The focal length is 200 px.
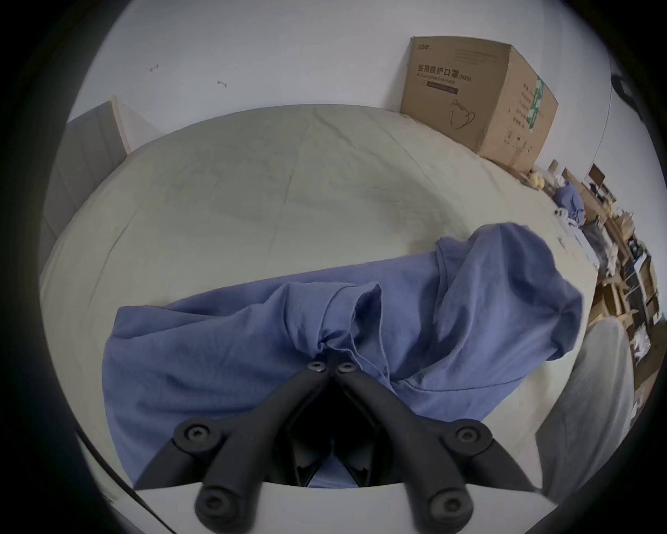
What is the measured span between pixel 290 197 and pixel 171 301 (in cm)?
18.8

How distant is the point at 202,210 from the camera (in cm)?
22.6

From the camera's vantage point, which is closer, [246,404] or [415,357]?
[246,404]

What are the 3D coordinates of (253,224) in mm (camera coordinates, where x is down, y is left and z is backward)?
(-49, 93, -212)

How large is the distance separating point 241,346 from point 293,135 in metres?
0.473

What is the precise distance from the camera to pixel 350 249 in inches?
7.85

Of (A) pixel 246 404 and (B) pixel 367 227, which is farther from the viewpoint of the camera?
(B) pixel 367 227

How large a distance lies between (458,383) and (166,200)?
1.478 ft

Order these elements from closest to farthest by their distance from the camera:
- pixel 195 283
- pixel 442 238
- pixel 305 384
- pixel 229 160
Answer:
pixel 305 384
pixel 195 283
pixel 442 238
pixel 229 160

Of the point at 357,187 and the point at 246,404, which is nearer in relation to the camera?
the point at 246,404

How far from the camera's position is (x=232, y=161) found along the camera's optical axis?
0.315 meters

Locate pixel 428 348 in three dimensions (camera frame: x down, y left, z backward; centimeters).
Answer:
(6.2, -7.3, -13.3)

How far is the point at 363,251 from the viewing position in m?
0.199

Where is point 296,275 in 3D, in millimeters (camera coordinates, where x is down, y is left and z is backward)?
(7, 32, -166)

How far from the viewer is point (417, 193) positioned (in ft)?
0.904

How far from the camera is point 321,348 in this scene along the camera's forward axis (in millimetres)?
105

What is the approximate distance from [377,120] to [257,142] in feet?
1.482

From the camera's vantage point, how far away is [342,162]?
1.030 ft

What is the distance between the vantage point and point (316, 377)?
0.079m

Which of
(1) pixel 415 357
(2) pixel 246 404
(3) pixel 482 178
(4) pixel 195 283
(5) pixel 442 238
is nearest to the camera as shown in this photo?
(2) pixel 246 404

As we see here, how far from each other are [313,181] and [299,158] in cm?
9.0

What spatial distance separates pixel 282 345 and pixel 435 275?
0.479 feet

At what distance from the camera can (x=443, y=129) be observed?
62.8cm
